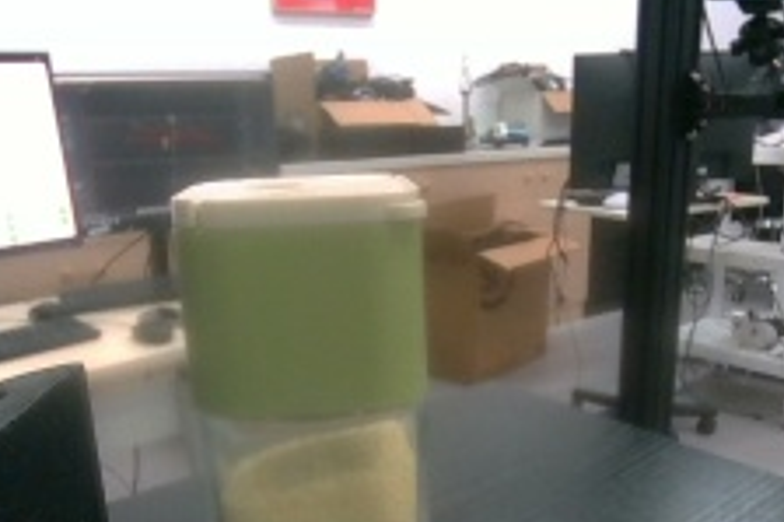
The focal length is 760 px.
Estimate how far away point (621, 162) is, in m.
2.07
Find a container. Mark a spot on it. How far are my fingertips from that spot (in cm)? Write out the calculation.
Where the fingertips would meet: at (457, 416), depth ≈ 11.4 cm
Container: at (295, 246), depth ≈ 17.1 cm
Forward = object depth - fingertip depth = 17.1 - 11.4 = 5.7 cm
Right of the fingertips ≈ -3.1 cm
Down from the fingertips ≈ -3.4 cm
Straight-line distance = √(forward² + right² + down²) = √(5.7² + (-3.1)² + (-3.4)²) = 7.3 cm
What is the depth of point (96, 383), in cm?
122.4
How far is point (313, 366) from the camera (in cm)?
17.9
